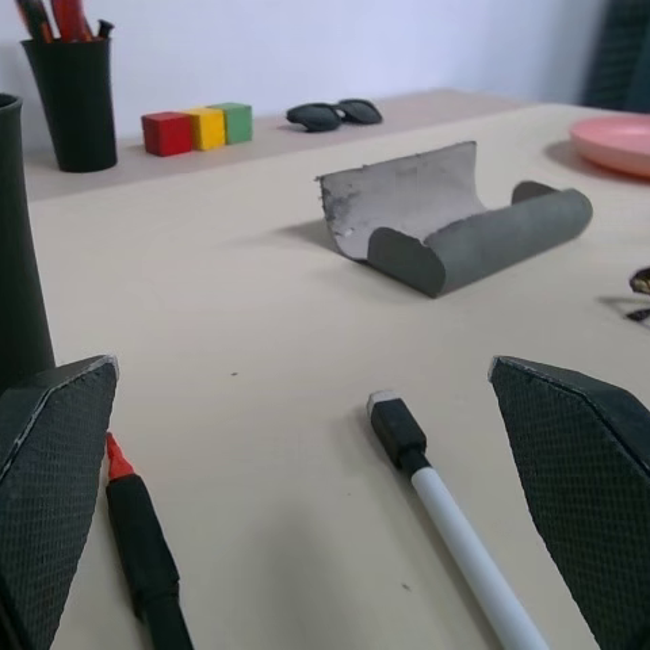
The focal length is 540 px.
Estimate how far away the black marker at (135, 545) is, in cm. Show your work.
Physical size ≈ 1.3 cm
Opposite edges: (118, 550), (164, 538)
Size in pixels = sqrt((164 - 118)^2 + (550 - 538)^2) = 48 px
Depth = focal length * physical size / size in pixels = 540 * 1.3 / 48 = 14.6 cm
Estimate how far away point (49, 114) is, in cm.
51.3
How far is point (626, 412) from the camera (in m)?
0.072
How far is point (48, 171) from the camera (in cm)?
53.1
